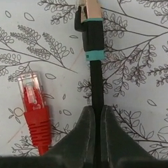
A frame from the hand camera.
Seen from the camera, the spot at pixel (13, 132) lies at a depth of 0.17 m.
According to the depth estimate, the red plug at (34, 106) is 0.15 m from the camera.
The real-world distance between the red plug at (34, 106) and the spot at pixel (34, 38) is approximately 0.04 m.
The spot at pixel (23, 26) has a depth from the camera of 0.16 m.
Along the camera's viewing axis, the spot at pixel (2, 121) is 0.17 m out.
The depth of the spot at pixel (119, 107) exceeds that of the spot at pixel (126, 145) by 0.06 m.
